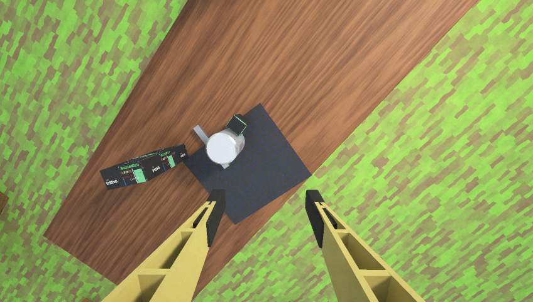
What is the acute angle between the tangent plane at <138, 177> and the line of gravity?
~90 deg
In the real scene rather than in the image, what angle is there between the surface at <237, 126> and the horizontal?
~0 deg
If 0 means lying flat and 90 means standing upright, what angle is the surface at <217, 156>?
~0 deg
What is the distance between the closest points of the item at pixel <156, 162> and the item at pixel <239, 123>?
~15.4 cm
